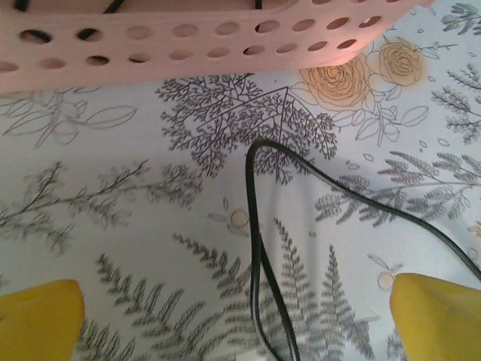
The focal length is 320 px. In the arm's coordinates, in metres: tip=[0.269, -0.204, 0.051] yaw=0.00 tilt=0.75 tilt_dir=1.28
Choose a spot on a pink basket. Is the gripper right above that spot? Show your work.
Pink basket: at (163, 37)
Where the gripper would land: (214, 285)
Error right in the picture ≈ -0.024 m
Error up in the picture ≈ 0.080 m
Picture right, in the arm's axes = (cos(yaw), sin(yaw)) = (cos(0.00), sin(0.00)) = (1.000, 0.000)
Picture up, in the arm's axes = (-sin(yaw), cos(yaw)) = (0.000, 1.000)
Move = error right · picture right + error up · picture up = -0.024 · (1.000, 0.000) + 0.080 · (0.000, 1.000) = (-0.024, 0.080) m
New position = tip + move = (0.269, -0.204) + (-0.024, 0.080) = (0.245, -0.124) m
Distance to move = √((-0.024)² + 0.080²) = 0.084 m
Lined up (within 0.02 m)? 0.084 ≥ 0.02, so no
